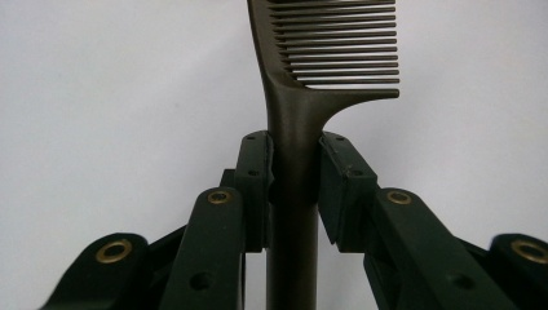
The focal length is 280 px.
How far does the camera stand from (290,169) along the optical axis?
98mm

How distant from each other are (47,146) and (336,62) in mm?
204

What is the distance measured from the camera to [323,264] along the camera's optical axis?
15.7 cm

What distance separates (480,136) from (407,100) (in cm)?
5.1

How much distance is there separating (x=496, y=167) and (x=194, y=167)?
0.193 metres

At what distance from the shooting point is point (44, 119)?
0.202 m

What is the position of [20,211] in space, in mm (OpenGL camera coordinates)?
(-160, -35, -175)

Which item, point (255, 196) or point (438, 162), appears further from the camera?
point (438, 162)

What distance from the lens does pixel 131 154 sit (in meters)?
0.188

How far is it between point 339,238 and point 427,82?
0.172 meters

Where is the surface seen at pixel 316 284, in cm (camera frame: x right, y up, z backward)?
(1.5, -4.8, -10.3)

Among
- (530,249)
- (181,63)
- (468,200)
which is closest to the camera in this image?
(530,249)

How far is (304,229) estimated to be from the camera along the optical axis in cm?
9.8

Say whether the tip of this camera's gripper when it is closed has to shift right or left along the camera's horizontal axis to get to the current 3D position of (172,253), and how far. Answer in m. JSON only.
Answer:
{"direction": "left", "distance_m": 0.035}

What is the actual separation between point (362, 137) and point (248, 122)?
7.8cm

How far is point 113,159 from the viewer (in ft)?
0.613

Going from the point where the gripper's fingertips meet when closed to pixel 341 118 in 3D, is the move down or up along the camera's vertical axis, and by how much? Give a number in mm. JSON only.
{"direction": "up", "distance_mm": 27}

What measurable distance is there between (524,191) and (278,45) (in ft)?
0.578

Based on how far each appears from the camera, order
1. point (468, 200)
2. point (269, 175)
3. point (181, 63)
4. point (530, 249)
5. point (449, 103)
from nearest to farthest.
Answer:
point (530, 249) < point (269, 175) < point (468, 200) < point (449, 103) < point (181, 63)

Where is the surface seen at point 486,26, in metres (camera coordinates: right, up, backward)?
(0.170, 0.103, -0.222)

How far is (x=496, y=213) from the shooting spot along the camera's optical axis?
164mm

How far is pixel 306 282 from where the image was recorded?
0.099 metres

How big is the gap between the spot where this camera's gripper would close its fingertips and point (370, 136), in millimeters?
94

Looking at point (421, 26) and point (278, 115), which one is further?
point (421, 26)

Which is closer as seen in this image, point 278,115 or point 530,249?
point 530,249

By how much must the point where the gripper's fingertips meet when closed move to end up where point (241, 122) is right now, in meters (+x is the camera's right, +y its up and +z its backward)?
(-0.033, 0.025, -0.083)

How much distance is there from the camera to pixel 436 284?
0.047 meters
